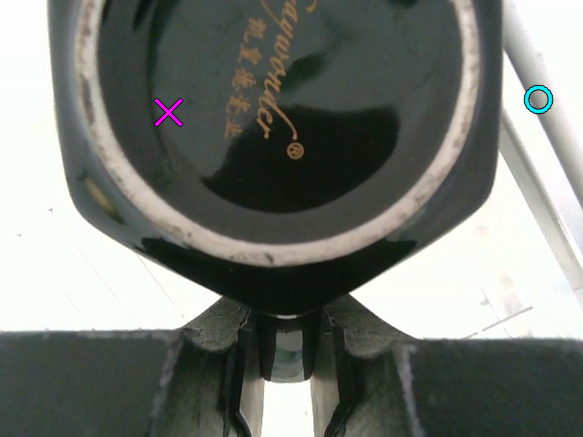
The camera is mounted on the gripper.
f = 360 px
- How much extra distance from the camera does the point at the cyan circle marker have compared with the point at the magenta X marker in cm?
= 11.7
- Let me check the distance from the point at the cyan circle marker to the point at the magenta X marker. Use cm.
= 19.6
